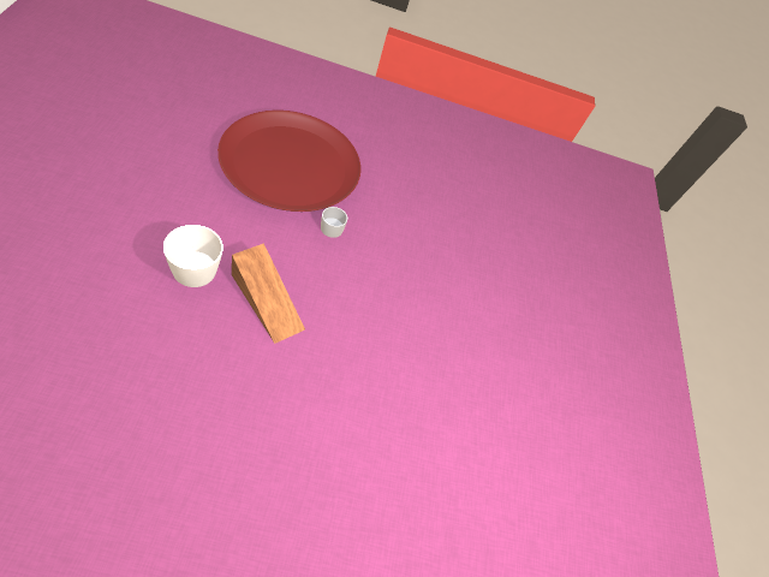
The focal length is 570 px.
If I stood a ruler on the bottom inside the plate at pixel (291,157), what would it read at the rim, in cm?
1.4
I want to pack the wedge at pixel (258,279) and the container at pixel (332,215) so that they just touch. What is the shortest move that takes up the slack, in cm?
10.9
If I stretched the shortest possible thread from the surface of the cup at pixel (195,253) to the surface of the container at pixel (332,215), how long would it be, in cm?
16.0
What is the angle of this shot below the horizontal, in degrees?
52
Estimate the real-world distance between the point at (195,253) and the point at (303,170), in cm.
23.9
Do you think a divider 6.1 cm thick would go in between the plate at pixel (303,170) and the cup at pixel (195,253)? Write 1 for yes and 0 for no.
1
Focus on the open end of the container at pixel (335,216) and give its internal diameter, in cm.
3.6
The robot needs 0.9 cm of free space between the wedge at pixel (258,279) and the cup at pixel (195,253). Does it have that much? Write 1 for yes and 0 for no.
1
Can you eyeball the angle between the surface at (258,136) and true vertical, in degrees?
89
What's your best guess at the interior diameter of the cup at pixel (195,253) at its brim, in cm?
6.9
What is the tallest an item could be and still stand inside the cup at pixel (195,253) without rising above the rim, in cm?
4.6
